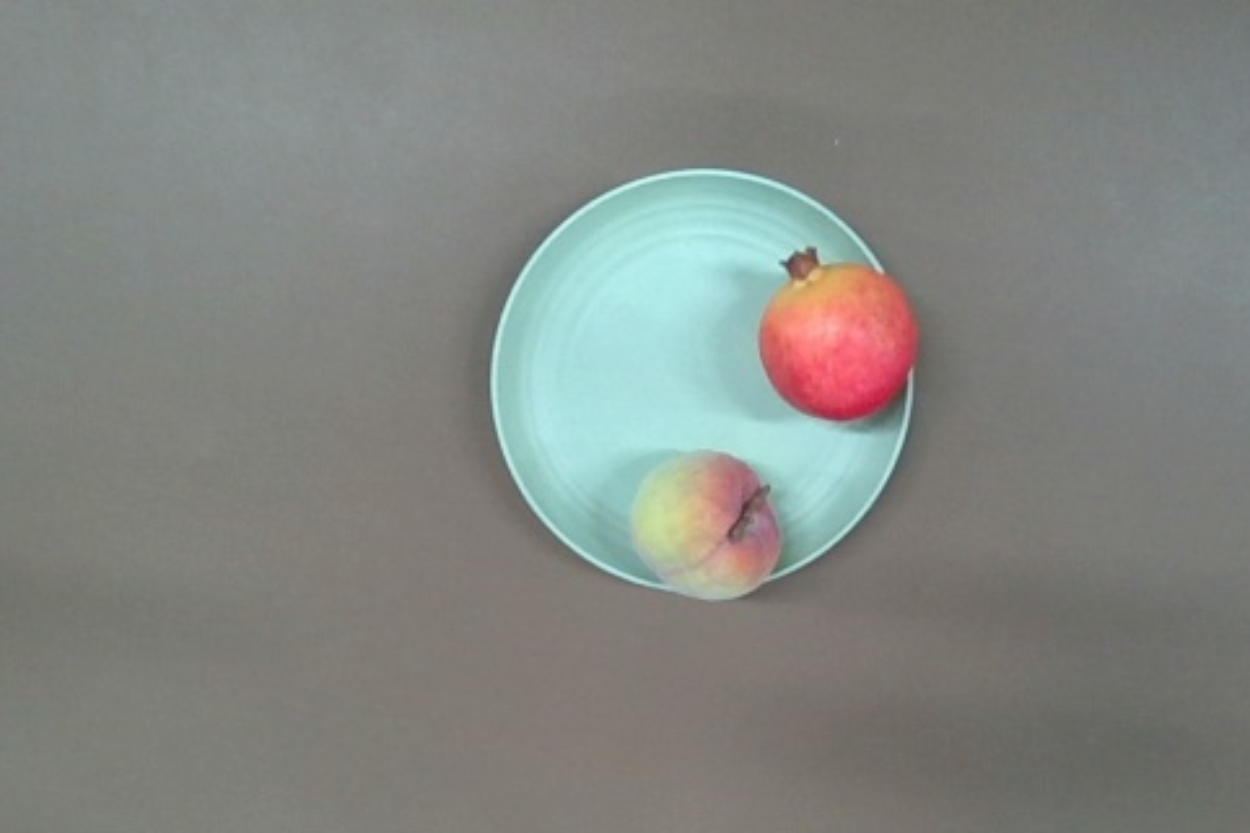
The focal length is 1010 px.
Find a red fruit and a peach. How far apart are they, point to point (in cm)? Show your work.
Red fruit: at (838, 328), depth ~ 47.6 cm
Peach: at (701, 517), depth ~ 50.4 cm
Offset in the image plane ~ 10.9 cm
Depth offset = 50.4 - 47.6 = 2.8 cm
Straight-line distance = sqrt(offset in the image plane**2 + depth offset**2) = sqrt(10.9**2 + 2.8**2) = 11.3 cm
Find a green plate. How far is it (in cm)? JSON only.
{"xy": [626, 367], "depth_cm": 55.7}
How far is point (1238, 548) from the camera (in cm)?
56.9
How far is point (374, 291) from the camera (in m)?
0.56
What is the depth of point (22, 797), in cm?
65.1
